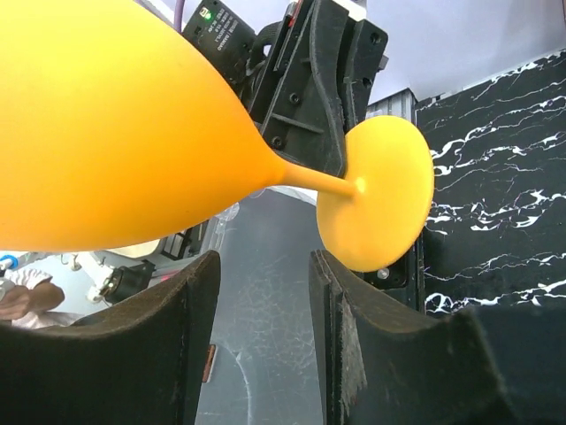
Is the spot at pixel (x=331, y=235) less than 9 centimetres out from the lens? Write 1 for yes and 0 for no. 0
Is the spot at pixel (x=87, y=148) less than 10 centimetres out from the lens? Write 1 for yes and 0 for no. 1
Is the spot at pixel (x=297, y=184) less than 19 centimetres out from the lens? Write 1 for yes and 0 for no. 1
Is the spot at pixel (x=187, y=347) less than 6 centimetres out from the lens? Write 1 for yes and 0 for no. 0
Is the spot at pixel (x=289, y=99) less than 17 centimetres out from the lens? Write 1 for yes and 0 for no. 0
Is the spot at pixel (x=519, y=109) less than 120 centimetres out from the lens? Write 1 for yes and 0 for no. 1
